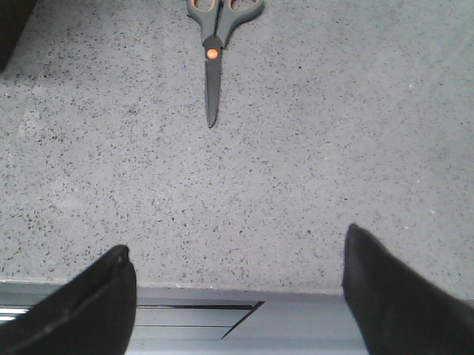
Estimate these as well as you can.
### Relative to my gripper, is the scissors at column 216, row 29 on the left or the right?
left

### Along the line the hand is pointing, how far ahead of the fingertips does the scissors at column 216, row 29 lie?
~297 mm

